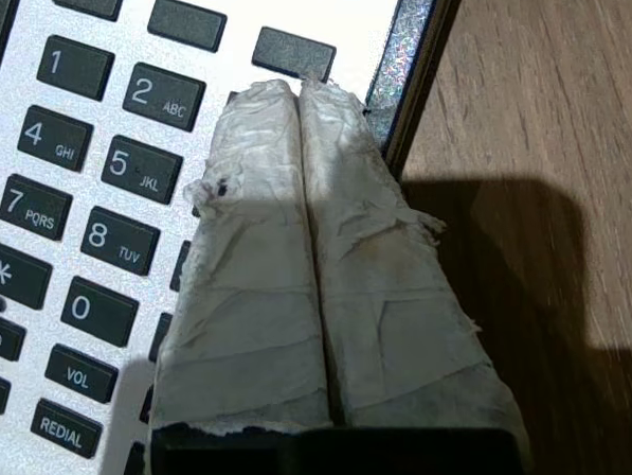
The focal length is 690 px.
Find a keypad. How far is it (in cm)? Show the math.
Location: (164, 94)
Endpoints: (128, 84), (198, 107)
Span in pixels = sqrt((198 - 128)**2 + (107 - 84)**2) = 74 px
Physical span ~ 1.4 cm
Depth = focal length * physical span / span in pixels = 690 * 1.4 / 74 = 13.1 cm
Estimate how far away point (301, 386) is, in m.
0.068
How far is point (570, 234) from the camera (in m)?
0.153
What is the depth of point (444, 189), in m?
0.160
